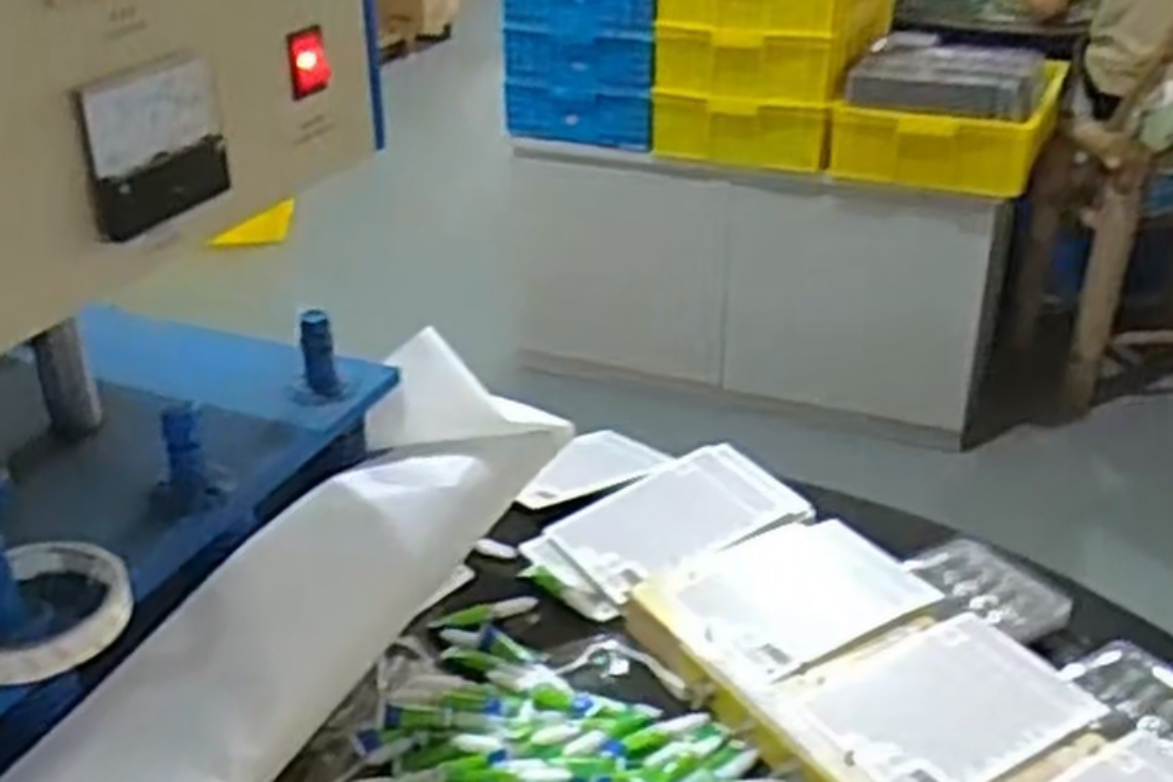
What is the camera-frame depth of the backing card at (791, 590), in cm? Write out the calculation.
Opposite edges: (674, 593), (942, 597)
Real size parallel to the image plane: about 19.9 cm
Size in pixels = sqrt((942 - 674)^2 + (597 - 593)^2) = 268 px
Focal length: about 1240 px
Depth = focal length * real size / size in pixels = 1240 * 19.9 / 268 = 92.1 cm
